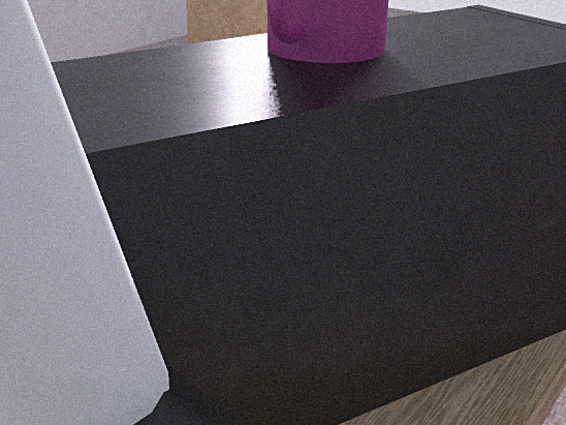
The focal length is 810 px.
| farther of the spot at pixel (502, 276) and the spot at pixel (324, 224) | spot at pixel (502, 276) |
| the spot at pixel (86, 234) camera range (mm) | 267 |
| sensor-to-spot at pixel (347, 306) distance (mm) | 508 |
